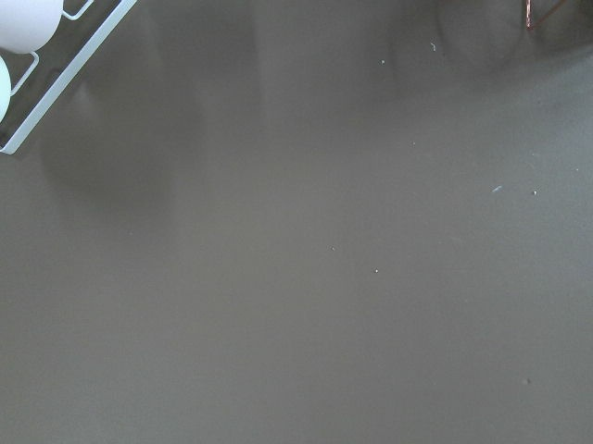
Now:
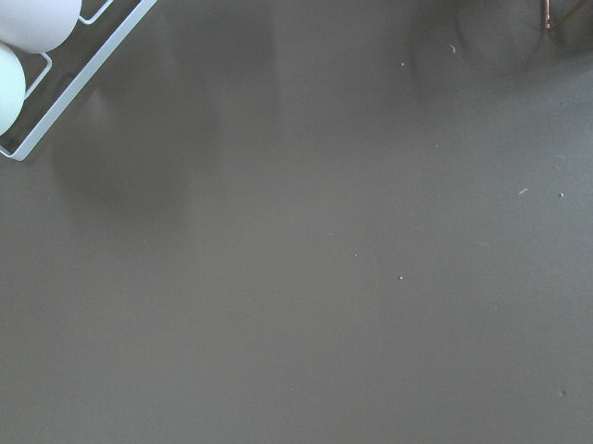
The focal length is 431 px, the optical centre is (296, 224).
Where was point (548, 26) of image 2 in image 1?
[529, 24]
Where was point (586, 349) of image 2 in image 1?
[551, 340]
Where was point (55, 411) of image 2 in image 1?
[48, 392]
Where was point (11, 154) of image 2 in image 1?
[2, 149]
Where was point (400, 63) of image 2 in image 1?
[381, 60]
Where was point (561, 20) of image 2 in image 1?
[541, 18]
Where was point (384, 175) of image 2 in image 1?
[362, 171]
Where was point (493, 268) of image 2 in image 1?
[465, 263]
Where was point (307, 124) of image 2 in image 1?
[288, 120]
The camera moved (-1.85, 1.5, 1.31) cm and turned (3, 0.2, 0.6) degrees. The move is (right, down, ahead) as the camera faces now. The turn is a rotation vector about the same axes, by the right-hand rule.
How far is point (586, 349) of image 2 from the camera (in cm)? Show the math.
In image 1: (551, 340)
Lens distortion: small
Corrected for the turn = (551, 340) rotated by (-3, -0.2, -0.6) degrees = (554, 362)
Shift in x = 554 − 586 = -32 px
Pixels from centre = 554 − 296 = 258 px
Depth = (focal length × move right − pixels from centre × move ahead) ÷ shift = (431 × (-1.85) − 258 × 1.31) ÷ (-32) = (-797.35 − 337.98) ÷ (-32) = -1135.33 ÷ (-32) = 35.5 cm
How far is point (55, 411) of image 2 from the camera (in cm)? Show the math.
In image 1: (48, 392)
Lens distortion: small
Corrected for the turn = (48, 392) rotated by (-3, -0.2, -0.6) degrees = (42, 422)
Shift in x = 42 − 55 = -13 px
Pixels from centre = 42 − 296 = -254 px
Depth = (focal length × move right − pixels from centre × move ahead) ÷ shift = (431 × (-1.85) − (-254) × 1.31) ÷ (-13) = (-797.35 − (-332.74)) ÷ (-13) = -464.61 ÷ (-13) = 35.7 cm
